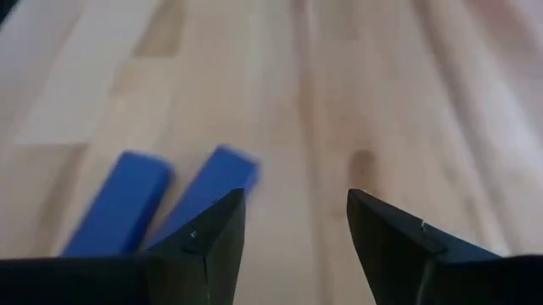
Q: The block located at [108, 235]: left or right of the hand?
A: left
